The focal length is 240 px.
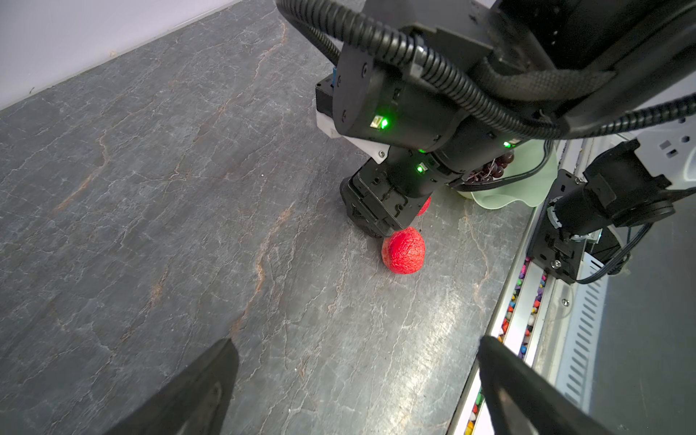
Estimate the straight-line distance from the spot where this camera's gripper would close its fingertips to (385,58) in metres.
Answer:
0.107

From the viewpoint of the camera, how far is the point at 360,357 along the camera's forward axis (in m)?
0.280

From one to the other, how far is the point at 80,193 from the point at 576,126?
0.495 m

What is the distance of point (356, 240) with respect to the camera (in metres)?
0.338

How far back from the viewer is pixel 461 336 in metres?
0.305

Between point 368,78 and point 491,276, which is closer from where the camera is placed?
point 368,78

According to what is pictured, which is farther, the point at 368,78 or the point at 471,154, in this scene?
the point at 471,154

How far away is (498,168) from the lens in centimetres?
36.8

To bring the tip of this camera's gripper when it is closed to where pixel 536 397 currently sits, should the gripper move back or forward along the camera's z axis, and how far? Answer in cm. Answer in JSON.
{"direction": "back", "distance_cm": 3.0}

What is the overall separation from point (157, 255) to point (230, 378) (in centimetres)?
27.8

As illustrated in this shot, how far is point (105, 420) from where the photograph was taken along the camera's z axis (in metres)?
0.230

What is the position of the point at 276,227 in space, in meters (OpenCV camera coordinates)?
(-0.102, 0.017, 0.330)

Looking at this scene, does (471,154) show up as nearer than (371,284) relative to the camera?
Yes

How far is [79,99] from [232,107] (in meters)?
0.219

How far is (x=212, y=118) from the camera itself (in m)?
0.391

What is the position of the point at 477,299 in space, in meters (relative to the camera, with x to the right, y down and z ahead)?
(0.168, 0.106, 0.327)

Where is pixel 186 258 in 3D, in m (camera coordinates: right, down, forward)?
(-0.202, 0.051, 0.299)

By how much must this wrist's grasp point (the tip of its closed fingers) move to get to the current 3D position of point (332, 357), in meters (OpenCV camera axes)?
(-0.021, 0.101, 0.182)

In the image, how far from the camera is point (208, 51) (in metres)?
0.454

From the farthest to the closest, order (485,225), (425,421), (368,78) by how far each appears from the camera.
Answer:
(485,225), (425,421), (368,78)

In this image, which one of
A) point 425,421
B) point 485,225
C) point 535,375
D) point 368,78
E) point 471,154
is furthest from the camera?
point 485,225

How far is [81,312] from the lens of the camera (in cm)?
26.3

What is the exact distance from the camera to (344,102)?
13.1cm

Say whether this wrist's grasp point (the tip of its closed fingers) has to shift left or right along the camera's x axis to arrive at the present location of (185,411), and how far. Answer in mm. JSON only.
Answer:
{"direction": "left", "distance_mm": 48}

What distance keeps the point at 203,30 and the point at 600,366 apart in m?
0.813

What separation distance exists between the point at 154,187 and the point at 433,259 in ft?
1.283

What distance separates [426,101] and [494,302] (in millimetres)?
307
